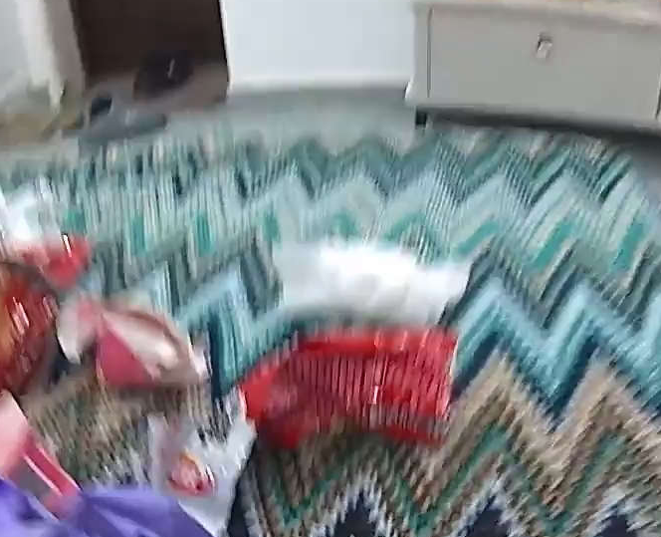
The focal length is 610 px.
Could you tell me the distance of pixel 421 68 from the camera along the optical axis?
1438 millimetres

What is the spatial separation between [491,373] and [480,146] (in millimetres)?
236

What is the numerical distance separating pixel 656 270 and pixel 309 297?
169 mm

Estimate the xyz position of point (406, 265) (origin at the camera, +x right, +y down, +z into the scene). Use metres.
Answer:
(0.032, -0.001, 0.256)

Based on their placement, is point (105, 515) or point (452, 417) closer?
point (105, 515)

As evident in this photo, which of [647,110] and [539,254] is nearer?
[539,254]

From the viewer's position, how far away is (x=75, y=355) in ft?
0.858

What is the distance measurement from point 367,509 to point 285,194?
0.234 meters

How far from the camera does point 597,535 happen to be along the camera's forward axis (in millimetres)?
157

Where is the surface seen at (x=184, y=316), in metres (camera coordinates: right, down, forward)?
(-0.068, 0.021, 0.279)

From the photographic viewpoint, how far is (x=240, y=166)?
0.427 metres

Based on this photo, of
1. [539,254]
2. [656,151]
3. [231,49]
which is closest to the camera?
[539,254]

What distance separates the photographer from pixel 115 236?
36.1cm

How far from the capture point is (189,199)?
39.1 cm

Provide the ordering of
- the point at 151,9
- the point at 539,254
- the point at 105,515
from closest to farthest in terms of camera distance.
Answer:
the point at 105,515, the point at 539,254, the point at 151,9

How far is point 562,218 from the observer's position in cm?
31.9

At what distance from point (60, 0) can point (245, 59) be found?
1221 mm

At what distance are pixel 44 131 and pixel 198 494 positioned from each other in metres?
2.596

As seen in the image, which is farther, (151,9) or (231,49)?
(151,9)

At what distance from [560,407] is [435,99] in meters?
1.375

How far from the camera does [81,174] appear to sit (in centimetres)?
46.8

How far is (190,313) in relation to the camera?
0.280m

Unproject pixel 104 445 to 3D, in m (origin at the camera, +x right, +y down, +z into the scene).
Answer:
(-0.087, 0.064, 0.215)
